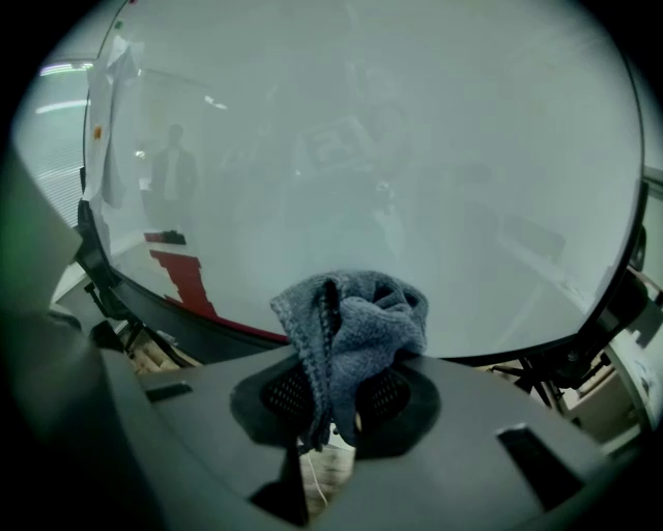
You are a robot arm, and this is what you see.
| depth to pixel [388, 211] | 82 mm |
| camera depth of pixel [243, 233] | 102 mm |
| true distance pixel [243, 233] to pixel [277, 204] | 34 mm |
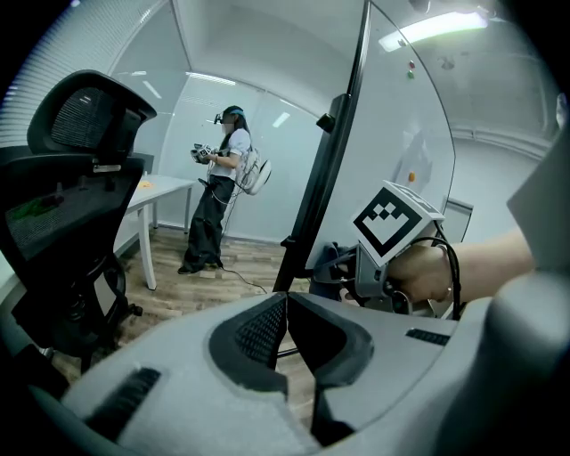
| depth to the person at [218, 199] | 1039 mm |
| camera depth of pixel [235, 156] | 976 mm |
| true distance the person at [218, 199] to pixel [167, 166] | 1252 mm |
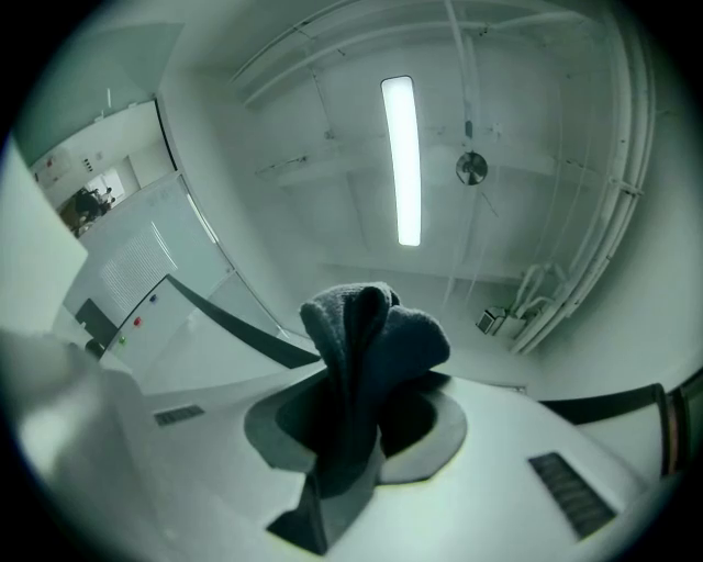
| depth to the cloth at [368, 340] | 78 mm |
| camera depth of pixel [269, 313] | 2353 mm |
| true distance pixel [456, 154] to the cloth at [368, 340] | 1982 mm |
